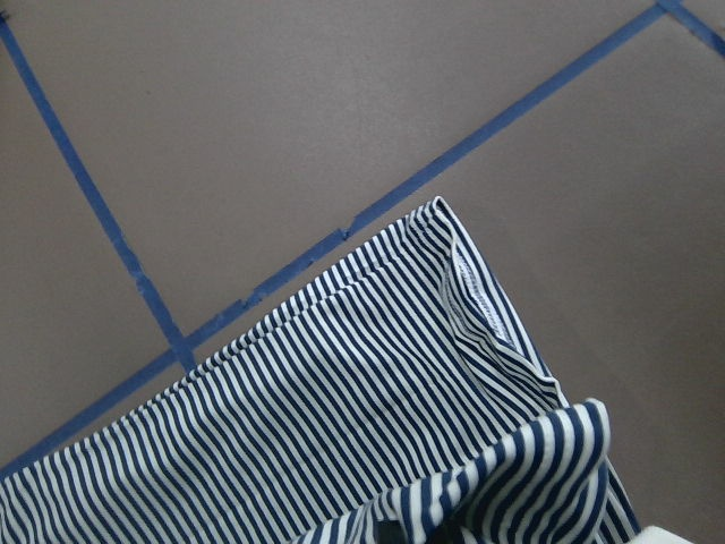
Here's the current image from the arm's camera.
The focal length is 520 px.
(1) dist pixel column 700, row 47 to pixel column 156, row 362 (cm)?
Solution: 40 centimeters
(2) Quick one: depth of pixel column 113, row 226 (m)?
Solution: 0.36 meters
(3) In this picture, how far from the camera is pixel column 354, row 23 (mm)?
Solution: 383 millimeters
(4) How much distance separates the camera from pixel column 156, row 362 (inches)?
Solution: 13 inches
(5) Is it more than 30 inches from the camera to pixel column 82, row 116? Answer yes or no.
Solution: no
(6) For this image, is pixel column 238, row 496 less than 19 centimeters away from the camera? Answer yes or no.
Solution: no
